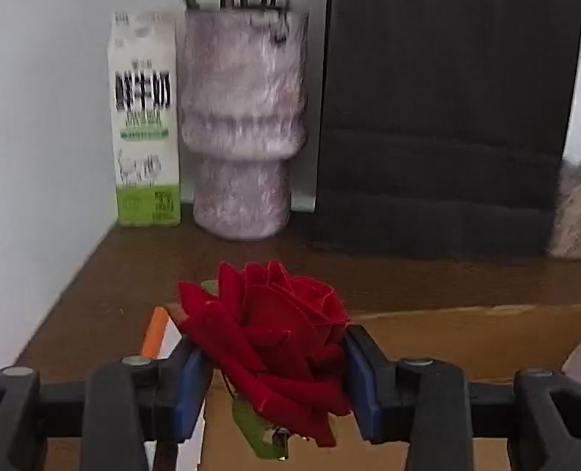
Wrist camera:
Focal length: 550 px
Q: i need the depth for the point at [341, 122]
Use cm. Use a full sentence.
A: Relative to the camera, the point at [341, 122] sits at a depth of 52.8cm.
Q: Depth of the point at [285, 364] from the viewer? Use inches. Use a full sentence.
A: In camera coordinates, the point at [285, 364] has a depth of 5.1in.
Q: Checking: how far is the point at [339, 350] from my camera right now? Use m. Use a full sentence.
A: The depth of the point at [339, 350] is 0.131m.
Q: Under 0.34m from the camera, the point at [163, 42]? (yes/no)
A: no
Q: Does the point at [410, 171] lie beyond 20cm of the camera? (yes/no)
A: yes
